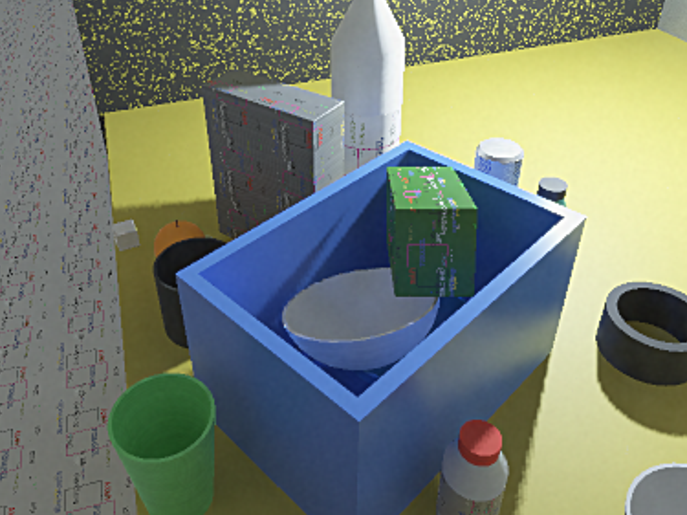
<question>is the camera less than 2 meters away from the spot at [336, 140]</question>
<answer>Yes.</answer>
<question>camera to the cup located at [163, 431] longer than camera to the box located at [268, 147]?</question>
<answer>No.</answer>
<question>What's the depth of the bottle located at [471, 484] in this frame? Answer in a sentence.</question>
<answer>It's 0.50 meters away.</answer>
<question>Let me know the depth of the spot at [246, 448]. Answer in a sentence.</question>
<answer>I'd estimate 0.59 meters.</answer>
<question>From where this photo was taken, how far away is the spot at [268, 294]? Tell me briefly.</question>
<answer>Approximately 0.62 meters.</answer>
